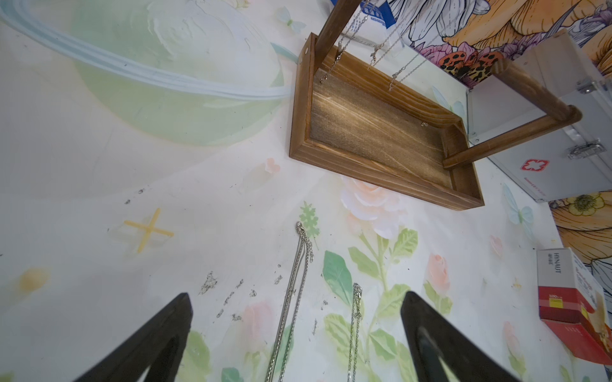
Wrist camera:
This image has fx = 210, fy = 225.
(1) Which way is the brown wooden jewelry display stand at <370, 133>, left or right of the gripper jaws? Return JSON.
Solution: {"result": "right"}
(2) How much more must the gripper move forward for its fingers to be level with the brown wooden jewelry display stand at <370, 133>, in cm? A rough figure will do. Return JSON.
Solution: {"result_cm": 25}
